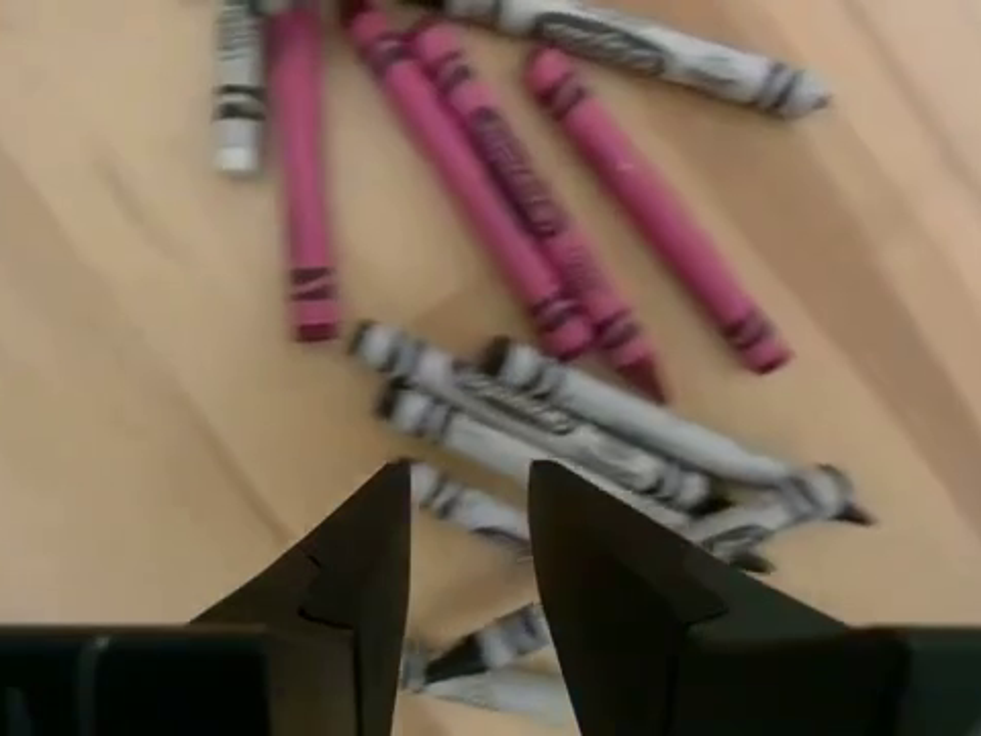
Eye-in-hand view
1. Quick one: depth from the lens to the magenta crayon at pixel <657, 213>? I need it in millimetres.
about 135mm
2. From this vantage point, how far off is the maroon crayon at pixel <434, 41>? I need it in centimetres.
about 12.7cm
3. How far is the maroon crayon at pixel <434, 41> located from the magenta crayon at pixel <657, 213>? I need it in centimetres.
about 5.6cm
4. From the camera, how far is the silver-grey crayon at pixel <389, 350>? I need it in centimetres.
about 13.2cm
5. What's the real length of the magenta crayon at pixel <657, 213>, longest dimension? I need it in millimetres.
about 82mm
